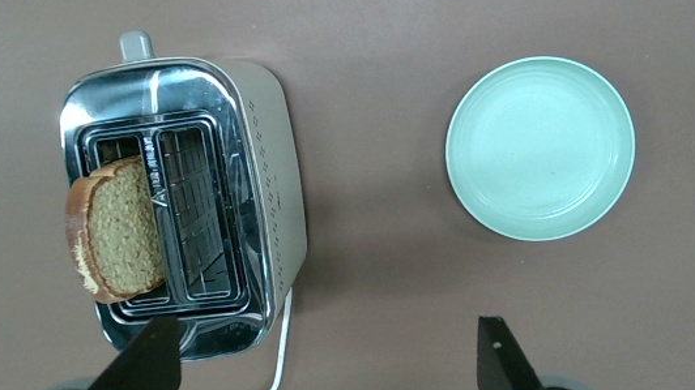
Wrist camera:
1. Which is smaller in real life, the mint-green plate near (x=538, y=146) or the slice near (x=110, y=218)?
the slice
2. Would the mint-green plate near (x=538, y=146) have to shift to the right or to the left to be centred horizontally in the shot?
left
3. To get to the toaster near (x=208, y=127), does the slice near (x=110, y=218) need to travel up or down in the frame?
up
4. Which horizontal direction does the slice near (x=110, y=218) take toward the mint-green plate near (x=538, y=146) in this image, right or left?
right
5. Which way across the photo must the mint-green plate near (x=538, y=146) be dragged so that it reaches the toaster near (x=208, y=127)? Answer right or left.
left
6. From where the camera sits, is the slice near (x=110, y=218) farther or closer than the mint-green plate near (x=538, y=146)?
closer
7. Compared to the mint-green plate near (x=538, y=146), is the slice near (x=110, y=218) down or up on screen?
down
